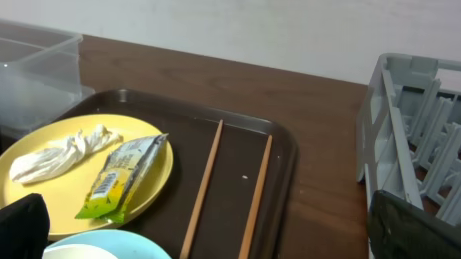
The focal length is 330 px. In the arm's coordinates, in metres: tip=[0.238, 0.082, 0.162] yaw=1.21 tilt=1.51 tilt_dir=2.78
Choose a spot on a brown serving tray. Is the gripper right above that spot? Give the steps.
Brown serving tray: at (185, 119)
Spot straight below the gripper: below the image
Gap right in the image ~ -0.024 m
Gap up in the image ~ 0.321 m
Image right, in the arm's axes = (cos(yaw), sin(yaw)) = (cos(1.21), sin(1.21)) = (0.353, 0.936)
Image up, in the arm's axes = (-sin(yaw), cos(yaw)) = (-0.936, 0.353)
Move = gap right * image right + gap up * image up = -0.024 * (0.353, 0.936) + 0.321 * (-0.936, 0.353) = (-0.309, 0.091) m
Target = tip + move = (0.238, 0.082) + (-0.309, 0.091) = (-0.071, 0.173) m
Distance to move = sqrt((-0.309)**2 + 0.091**2) = 0.322 m
Lined up (within 0.02 m)? 0.322 >= 0.02, so no
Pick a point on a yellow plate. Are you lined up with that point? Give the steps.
Yellow plate: at (62, 190)
Spot straight below the gripper: below the image
Gap right in the image ~ -0.142 m
Gap up in the image ~ 0.181 m
Image right, in the arm's axes = (cos(yaw), sin(yaw)) = (cos(1.21), sin(1.21)) = (0.353, 0.936)
Image up, in the arm's axes = (-sin(yaw), cos(yaw)) = (-0.936, 0.353)
Move = gap right * image right + gap up * image up = -0.142 * (0.353, 0.936) + 0.181 * (-0.936, 0.353) = (-0.220, -0.069) m
Target = tip + move = (0.238, 0.082) + (-0.220, -0.069) = (0.018, 0.013) m
Distance to move = sqrt((-0.220)**2 + (-0.069)**2) = 0.231 m
Lined up (within 0.02 m)? 0.231 >= 0.02, so no
